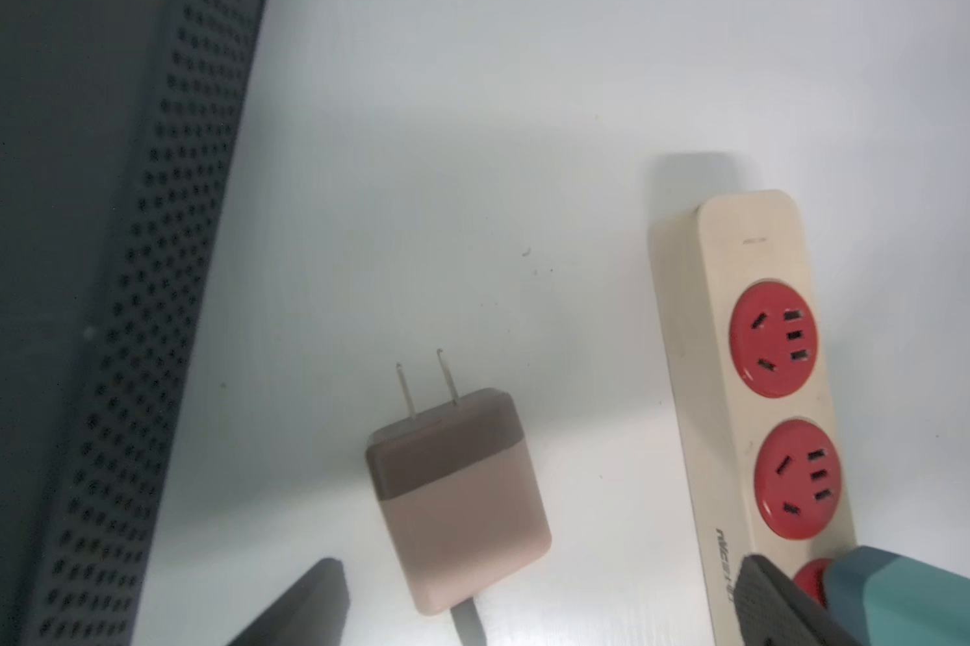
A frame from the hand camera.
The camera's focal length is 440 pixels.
> Scanning the photo from left to right, which object comes up first: the power strip or the teal charger?
the power strip
> Working left-to-right across the frame, which of the power strip and the teal charger gets handled last, the teal charger or the power strip?
the teal charger
> If each object's y is its pixel distance from the top edge of the image, which is farther from zero, the power strip or the teal charger?
the teal charger
> After applying np.flipud to the image, which would appear higher, the teal charger or the power strip?
the teal charger
